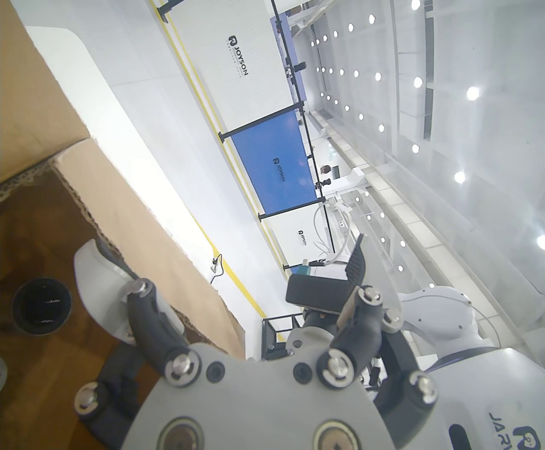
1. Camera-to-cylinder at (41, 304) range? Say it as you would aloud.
sixteen centimetres
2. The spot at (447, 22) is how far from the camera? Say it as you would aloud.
three hundred twenty-four centimetres
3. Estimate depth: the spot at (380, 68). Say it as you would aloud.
five hundred thirteen centimetres
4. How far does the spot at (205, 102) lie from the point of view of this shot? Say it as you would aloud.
two hundred forty-eight centimetres
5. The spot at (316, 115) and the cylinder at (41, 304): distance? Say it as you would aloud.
eight hundred nine centimetres
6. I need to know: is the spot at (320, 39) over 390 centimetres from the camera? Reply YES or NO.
YES
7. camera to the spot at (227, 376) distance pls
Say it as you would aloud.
six centimetres
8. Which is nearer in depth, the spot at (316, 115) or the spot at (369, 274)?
the spot at (369, 274)
